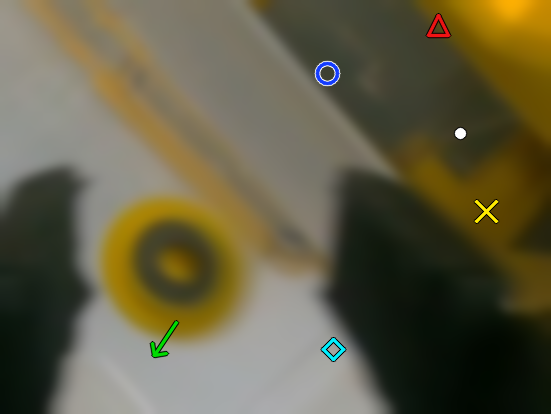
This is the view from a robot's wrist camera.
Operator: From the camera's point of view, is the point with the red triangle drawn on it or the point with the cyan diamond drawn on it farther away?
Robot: That's the point with the cyan diamond drawn on it.
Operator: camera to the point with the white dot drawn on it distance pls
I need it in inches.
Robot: It's 7.9 in away.
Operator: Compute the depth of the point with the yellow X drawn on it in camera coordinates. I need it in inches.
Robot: Its depth is about 7.9 in.
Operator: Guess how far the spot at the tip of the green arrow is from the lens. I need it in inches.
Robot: About 15.1 in from the camera.
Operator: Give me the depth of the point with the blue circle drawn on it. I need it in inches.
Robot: Estimated at 7.5 in.
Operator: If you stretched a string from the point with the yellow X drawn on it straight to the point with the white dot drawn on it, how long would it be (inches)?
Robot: Close to 0.9 in.
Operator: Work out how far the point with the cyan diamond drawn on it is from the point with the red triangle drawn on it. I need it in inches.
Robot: I get 13.1 in.
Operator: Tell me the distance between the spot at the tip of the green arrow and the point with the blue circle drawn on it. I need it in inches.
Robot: It's about 9.7 in.
